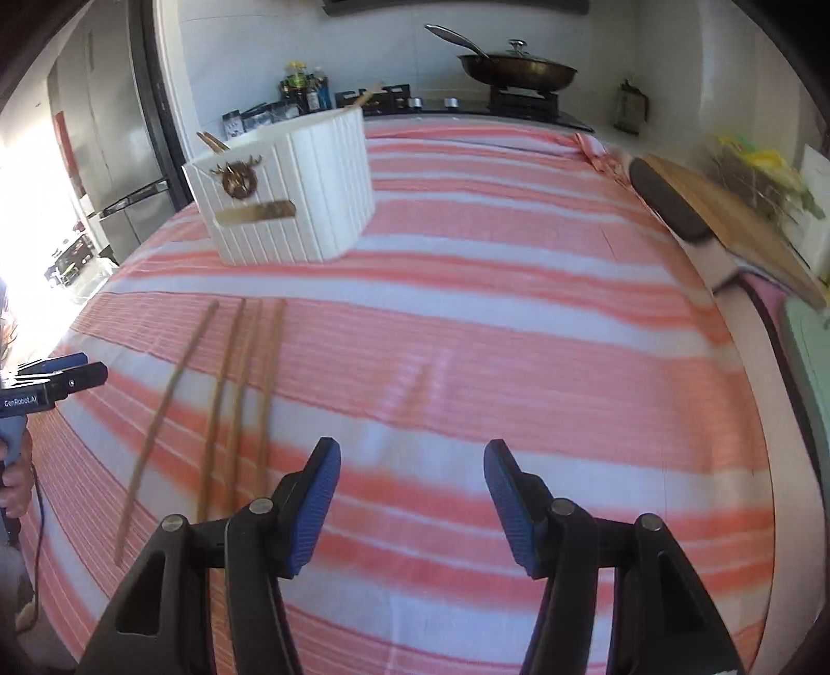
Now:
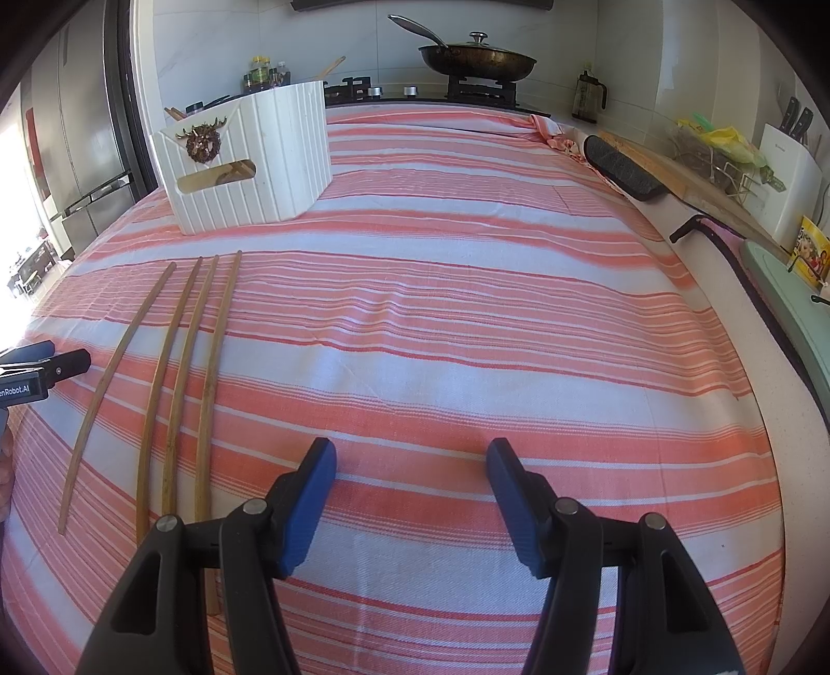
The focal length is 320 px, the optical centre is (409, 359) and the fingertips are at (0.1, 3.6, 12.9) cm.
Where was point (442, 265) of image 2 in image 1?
[486, 327]
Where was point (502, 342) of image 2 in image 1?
[537, 420]
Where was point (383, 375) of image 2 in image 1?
[424, 454]
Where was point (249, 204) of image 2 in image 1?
[290, 243]
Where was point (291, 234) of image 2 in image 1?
[335, 281]
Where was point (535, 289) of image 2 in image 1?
[573, 357]
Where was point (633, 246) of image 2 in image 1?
[674, 301]
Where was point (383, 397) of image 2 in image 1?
[423, 478]
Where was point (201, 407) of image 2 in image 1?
[255, 469]
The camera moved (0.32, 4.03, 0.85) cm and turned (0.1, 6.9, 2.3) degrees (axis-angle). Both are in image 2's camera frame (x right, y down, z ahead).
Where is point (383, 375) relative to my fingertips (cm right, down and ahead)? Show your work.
Same point in image 1: (424, 454)
Lens distortion: small
Corrected for the turn = (424, 454) rotated by (-0.1, -6.9, -2.3) degrees = (389, 455)
Disparity in y = 455 - 375 = 80 px
Pixels from centre = 455 - 359 = 96 px
Depth = (focal length * move down - pixels from centre * move ahead) / disparity = (320 * 4.03 - 96 * 0.85) / 80 = (1289.6 - 81.6) / 80 = 1208 / 80 = 15.1 cm
Right of the camera = (x - centre x) * depth / focal length = (383 - 409) * 15.1 / 320 = -1.2 cm
Down from the camera = (y - centre y) * depth / focal length = (375 - 359) * 15.1 / 320 = 0.8 cm
Offset = (right, down, depth) - fingertips = (-1.2, 0.8, 15.1) - (0.1, 3.6, 12.9) = (-1.3, -2.8, 2.2) cm
Between the fingers? no
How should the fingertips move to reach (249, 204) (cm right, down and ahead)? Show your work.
Same point in image 1: (290, 243)
Lens distortion: too large to triangulate
Depth ≈ 23.7 cm
Right of the camera ≈ -14.4 cm
Down from the camera ≈ -13.9 cm
Offset = (right, down, depth) - fingertips = (-14.4, -13.9, 23.7) - (0.1, 3.6, 12.9) = (-14.5, -17.5, 10.8) cm
Between the fingers? no
